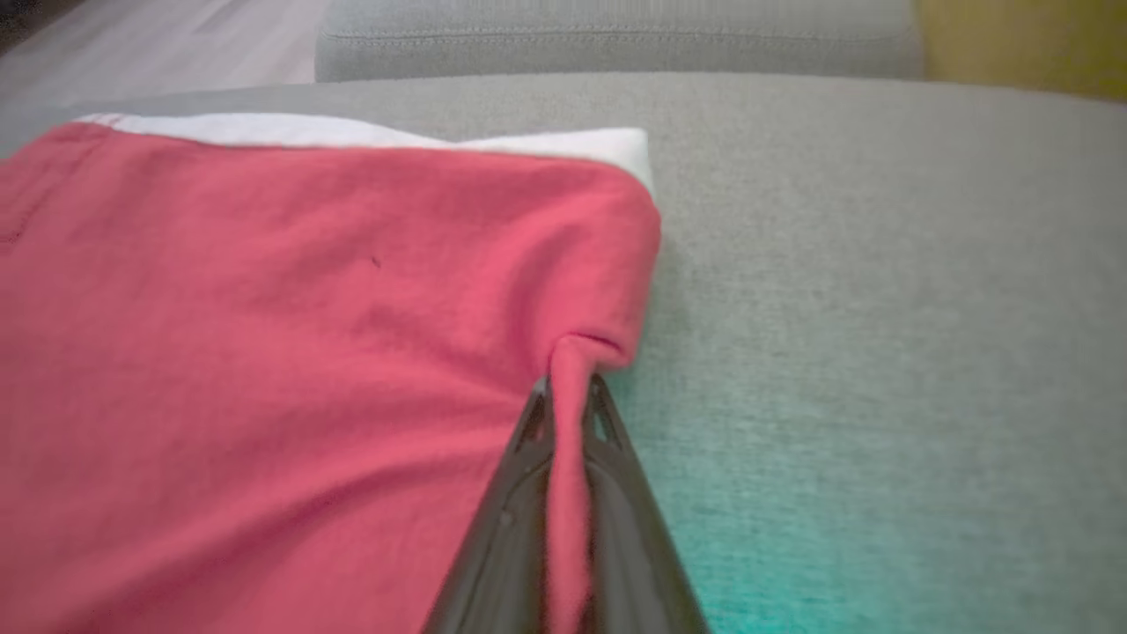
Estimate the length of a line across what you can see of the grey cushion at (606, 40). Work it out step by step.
Actual span ≈ 51.7 cm
Edges: (318, 40), (919, 40)
Apparent span = 919 - 318 = 601 px
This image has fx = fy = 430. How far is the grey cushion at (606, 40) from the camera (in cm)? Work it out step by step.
Depth = focal length * actual span / apparent span = 430 * 51.7 / 601 = 37.0 cm
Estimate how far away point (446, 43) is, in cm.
35.7
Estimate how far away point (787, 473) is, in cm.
10.3
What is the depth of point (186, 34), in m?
1.22
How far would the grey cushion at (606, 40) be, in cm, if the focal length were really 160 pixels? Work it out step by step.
Depth = focal length * actual span / apparent span = 160 * 51.7 / 601 = 13.8 cm
